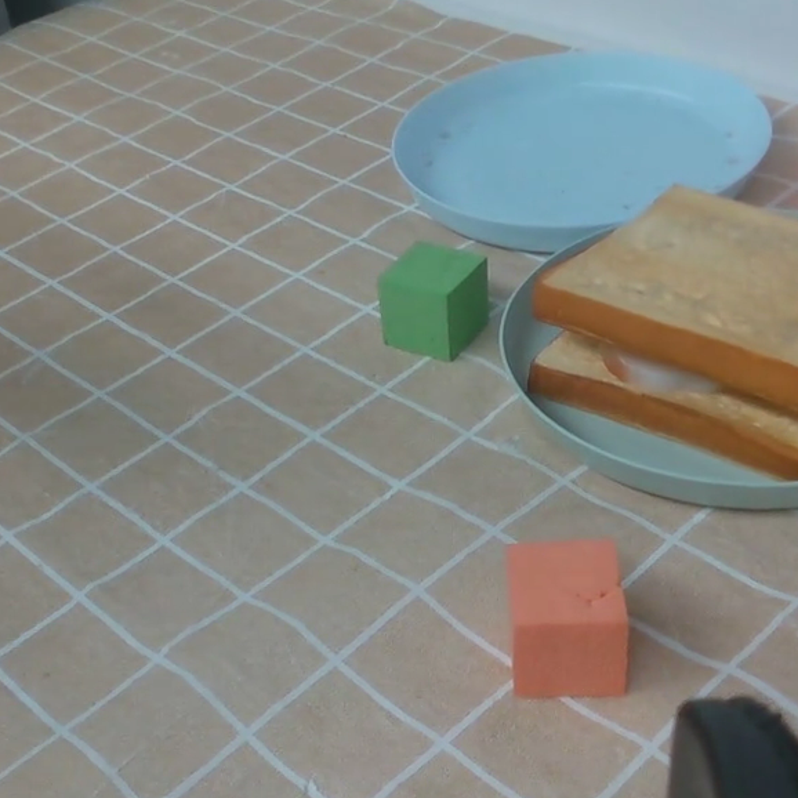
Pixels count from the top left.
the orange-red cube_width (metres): 0.035
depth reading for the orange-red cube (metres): 0.378
